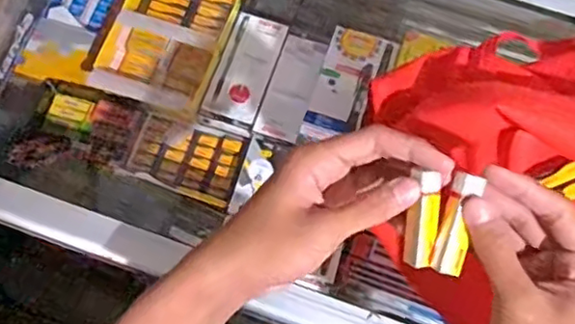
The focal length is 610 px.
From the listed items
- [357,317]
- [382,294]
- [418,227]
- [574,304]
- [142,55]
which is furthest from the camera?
[142,55]

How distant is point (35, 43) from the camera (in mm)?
764

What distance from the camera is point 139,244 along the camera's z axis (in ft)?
1.57

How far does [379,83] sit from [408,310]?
289 mm

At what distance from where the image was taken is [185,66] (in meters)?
0.73

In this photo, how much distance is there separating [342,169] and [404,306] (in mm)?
339

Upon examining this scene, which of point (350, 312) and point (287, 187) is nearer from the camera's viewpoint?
point (287, 187)

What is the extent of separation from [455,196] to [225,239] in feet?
0.46

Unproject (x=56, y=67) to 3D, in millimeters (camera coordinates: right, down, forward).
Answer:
(-295, -121, 774)

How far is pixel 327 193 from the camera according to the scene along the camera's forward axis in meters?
0.39

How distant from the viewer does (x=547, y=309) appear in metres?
0.33

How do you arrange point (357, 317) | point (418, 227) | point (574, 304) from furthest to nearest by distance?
point (357, 317) → point (418, 227) → point (574, 304)

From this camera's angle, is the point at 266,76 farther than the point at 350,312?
Yes

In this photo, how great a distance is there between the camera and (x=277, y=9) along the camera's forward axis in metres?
0.79

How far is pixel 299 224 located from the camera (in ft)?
1.17

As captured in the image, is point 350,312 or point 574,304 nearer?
point 574,304

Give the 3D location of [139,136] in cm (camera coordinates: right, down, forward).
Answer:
(-18.0, -3.1, 73.9)

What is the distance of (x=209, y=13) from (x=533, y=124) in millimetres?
479

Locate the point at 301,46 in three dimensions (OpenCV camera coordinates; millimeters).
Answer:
(18, -144, 759)

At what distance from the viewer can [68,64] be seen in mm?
774

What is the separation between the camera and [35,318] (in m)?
0.70

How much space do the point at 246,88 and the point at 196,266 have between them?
0.40 metres

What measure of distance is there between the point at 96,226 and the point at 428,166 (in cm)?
27.4
